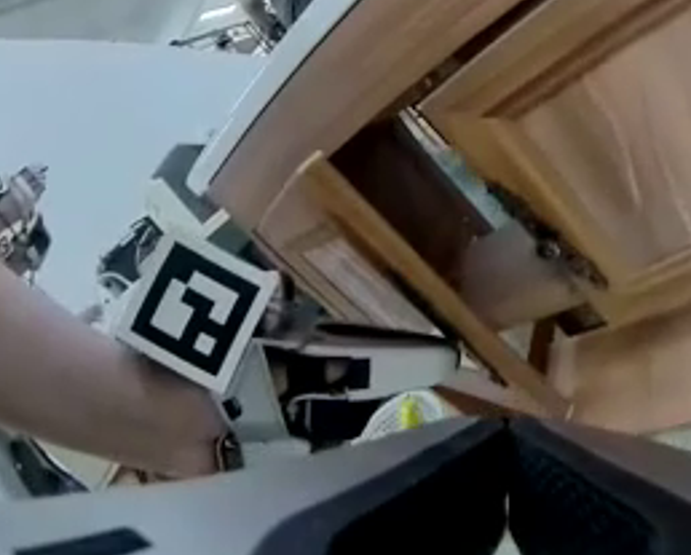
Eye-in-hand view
The distance from the surface at (x=159, y=392) to the surface at (x=269, y=172) is 26.0cm.
Between the surface at (x=269, y=172) and the surface at (x=668, y=170), the object deeper in the scene is the surface at (x=269, y=172).
Seen from the camera, the surface at (x=676, y=159) lies at a depth of 21.2cm.
From the lens, the surface at (x=159, y=392) is about 21.8cm away.
